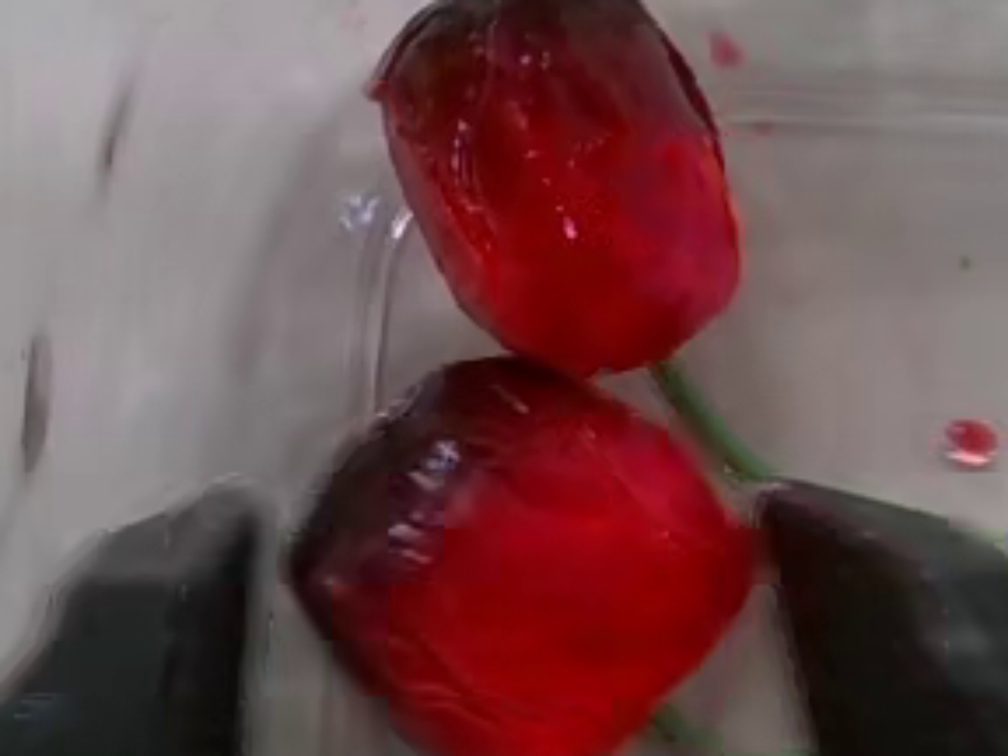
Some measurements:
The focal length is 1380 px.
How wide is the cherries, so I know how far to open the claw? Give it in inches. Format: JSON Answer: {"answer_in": 1.1}
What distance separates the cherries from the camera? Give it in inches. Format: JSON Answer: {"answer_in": 3.6}
